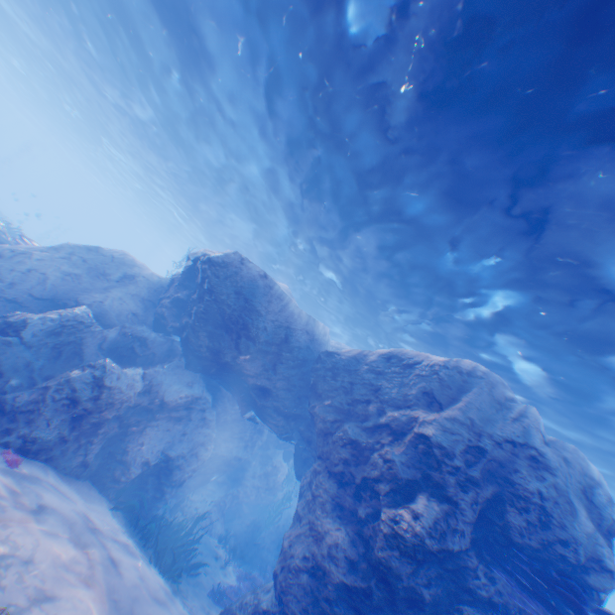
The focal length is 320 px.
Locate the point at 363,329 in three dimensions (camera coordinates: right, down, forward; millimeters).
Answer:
(3653, 1442, 20669)

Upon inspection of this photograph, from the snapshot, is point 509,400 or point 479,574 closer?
point 479,574

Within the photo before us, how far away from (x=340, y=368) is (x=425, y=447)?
11.5 ft

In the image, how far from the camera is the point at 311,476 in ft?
30.5

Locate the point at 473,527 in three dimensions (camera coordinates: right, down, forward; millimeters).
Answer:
(3372, 4455, 6455)

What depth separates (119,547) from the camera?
6637mm

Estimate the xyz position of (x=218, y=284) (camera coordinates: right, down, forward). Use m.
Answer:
(-2.73, -0.72, 9.79)

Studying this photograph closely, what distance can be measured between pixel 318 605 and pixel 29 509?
5.60m

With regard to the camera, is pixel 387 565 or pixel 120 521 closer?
pixel 387 565

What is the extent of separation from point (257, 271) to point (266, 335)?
2.03 m

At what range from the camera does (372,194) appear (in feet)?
33.9

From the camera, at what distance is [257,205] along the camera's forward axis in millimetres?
17222

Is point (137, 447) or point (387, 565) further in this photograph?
point (137, 447)

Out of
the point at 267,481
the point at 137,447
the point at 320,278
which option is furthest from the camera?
the point at 320,278

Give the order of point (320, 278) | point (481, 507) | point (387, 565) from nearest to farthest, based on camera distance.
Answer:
point (387, 565) → point (481, 507) → point (320, 278)

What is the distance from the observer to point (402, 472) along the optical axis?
6896 mm

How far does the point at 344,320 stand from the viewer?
2189 centimetres

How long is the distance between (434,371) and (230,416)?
8.32m

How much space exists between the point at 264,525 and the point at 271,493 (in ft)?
5.12

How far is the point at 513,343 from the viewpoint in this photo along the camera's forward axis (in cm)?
1122

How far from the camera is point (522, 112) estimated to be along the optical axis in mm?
5852

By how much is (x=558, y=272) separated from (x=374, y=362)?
5261 mm

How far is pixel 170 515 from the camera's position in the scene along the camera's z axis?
1169cm
